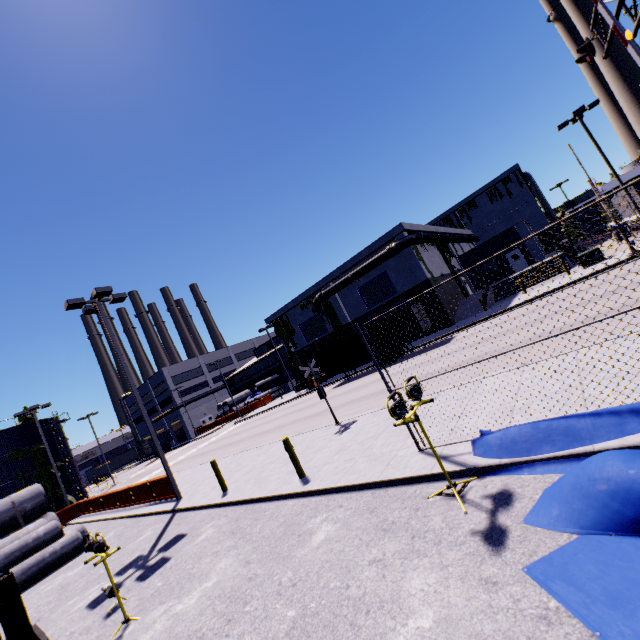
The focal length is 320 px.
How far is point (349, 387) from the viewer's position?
81.1 feet

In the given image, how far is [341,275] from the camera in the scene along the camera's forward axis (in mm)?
35875

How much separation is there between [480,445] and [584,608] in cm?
307

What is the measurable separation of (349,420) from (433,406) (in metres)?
4.33

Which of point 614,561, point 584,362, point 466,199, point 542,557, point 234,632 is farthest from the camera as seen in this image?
point 466,199

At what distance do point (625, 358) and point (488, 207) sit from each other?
5382 centimetres

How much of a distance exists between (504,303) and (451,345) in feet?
31.6

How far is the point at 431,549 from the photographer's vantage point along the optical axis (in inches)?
167

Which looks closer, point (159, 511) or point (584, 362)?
point (584, 362)

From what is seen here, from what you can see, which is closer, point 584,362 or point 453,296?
point 584,362

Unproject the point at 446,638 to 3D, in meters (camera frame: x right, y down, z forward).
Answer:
(1.21, 3.05, 3.06)

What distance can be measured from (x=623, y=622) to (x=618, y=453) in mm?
1645

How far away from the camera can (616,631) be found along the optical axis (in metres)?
2.43

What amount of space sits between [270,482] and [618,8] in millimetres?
16911

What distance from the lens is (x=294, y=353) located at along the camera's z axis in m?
41.7

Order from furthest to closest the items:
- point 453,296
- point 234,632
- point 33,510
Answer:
1. point 453,296
2. point 33,510
3. point 234,632

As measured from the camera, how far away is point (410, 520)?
5062mm

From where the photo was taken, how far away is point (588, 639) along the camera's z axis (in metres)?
2.53

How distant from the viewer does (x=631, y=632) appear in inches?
93.6

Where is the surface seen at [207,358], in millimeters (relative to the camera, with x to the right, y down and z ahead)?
(-25203, 8625, 71688)

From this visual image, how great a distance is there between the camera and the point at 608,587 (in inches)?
108

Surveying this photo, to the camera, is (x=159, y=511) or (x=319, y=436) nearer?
(x=319, y=436)

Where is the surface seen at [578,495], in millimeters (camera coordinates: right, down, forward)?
(2876, 1953, 3561)
